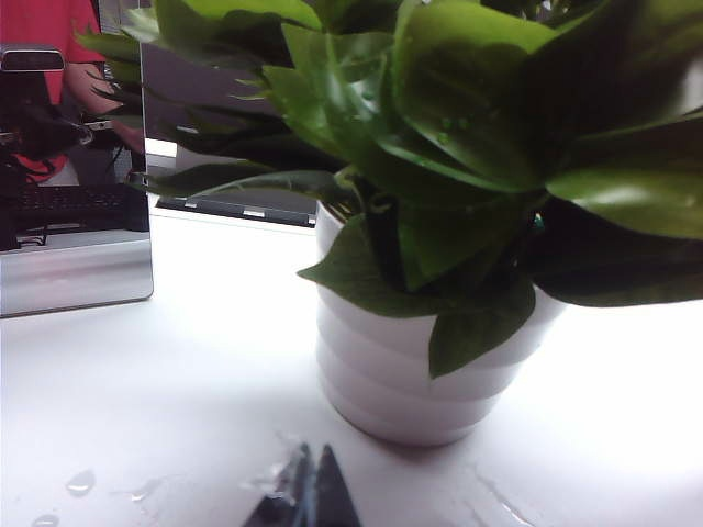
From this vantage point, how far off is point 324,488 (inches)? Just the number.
3.3
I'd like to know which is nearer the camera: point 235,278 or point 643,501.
point 643,501
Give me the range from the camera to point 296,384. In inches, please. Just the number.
12.9
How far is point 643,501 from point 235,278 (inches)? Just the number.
12.8
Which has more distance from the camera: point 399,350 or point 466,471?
point 466,471
